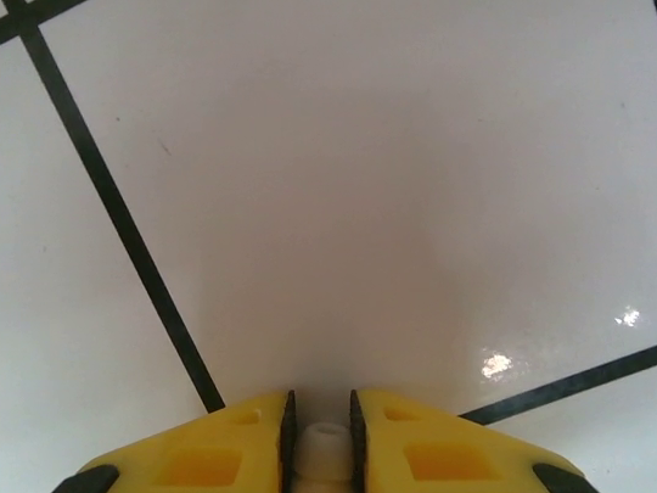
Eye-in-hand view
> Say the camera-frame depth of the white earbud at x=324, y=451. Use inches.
About 3.4 inches from the camera.
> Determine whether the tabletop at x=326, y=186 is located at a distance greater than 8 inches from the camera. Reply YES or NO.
NO
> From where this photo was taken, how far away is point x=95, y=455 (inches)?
It's 3.9 inches away.
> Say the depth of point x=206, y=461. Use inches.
2.8 inches or so.
